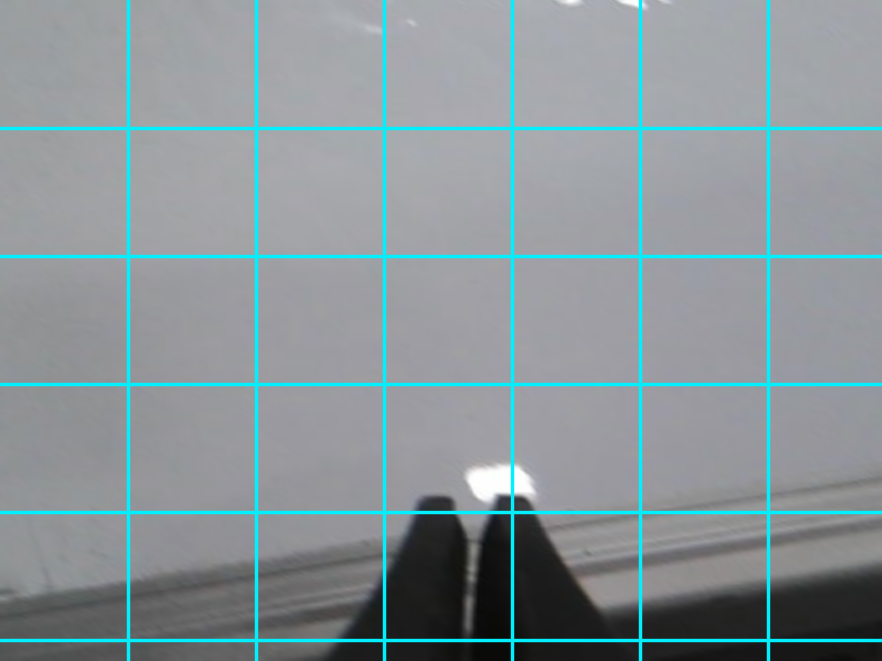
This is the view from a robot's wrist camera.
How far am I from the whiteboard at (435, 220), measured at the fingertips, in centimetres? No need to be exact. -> ~8 centimeters
